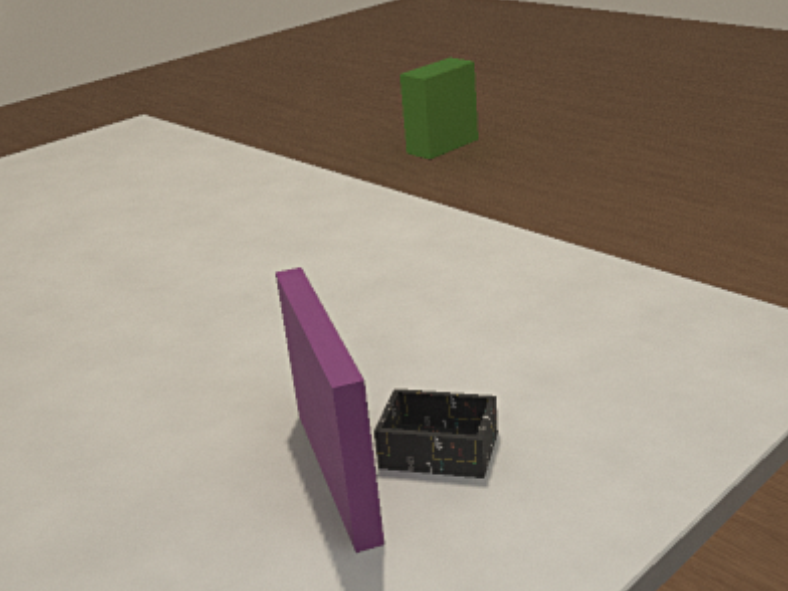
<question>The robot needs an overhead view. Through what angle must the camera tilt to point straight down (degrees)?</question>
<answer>63</answer>
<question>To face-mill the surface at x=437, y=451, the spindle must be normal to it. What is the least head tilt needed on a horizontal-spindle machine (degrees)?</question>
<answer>0</answer>
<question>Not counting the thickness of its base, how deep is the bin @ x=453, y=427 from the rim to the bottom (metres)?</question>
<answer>0.029</answer>
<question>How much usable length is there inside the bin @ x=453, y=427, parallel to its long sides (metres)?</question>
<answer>0.070</answer>
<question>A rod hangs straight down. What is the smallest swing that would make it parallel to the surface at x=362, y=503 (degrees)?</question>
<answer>0</answer>
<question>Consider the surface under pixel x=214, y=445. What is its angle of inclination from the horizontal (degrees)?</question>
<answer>0</answer>
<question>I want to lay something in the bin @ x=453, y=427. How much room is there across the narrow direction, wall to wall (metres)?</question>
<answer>0.047</answer>
